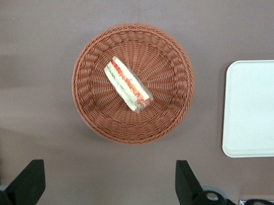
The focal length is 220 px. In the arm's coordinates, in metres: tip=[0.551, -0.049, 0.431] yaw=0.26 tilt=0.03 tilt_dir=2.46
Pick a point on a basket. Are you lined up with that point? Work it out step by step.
Basket: pixel (92, 100)
Going straight down, the gripper lands at: (124, 94)
Gap right in the image ≈ -0.085 m
Gap up in the image ≈ -0.031 m
Image right, in the arm's axes = (cos(yaw), sin(yaw)) = (cos(0.26), sin(0.26)) = (0.966, 0.257)
Image up, in the arm's axes = (-sin(yaw), cos(yaw)) = (-0.257, 0.966)
Move = gap right · image right + gap up · image up = -0.085 · (0.966, 0.257) + (-0.031) · (-0.257, 0.966) = (-0.074, -0.052) m
Goal = tip + move = (0.551, -0.049) + (-0.074, -0.052) = (0.477, -0.101) m
Distance to move = √((-0.074)² + (-0.052)²) = 0.090 m
Lined up (within 0.02 m)? 0.090 ≥ 0.02, so no
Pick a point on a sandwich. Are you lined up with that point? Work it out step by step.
Sandwich: pixel (127, 84)
Going straight down, the gripper lands at: (124, 94)
Gap right in the image ≈ 0.007 m
Gap up in the image ≈ 0.022 m
Image right, in the arm's axes = (cos(yaw), sin(yaw)) = (cos(0.26), sin(0.26)) = (0.966, 0.257)
Image up, in the arm's axes = (-sin(yaw), cos(yaw)) = (-0.257, 0.966)
Move = gap right · image right + gap up · image up = 0.007 · (0.966, 0.257) + 0.022 · (-0.257, 0.966) = (0.001, 0.023) m
Goal = tip + move = (0.551, -0.049) + (0.001, 0.023) = (0.552, -0.026) m
Distance to move = √(0.001² + 0.023²) = 0.023 m
Lined up (within 0.02 m)? 0.023 ≥ 0.02, so no
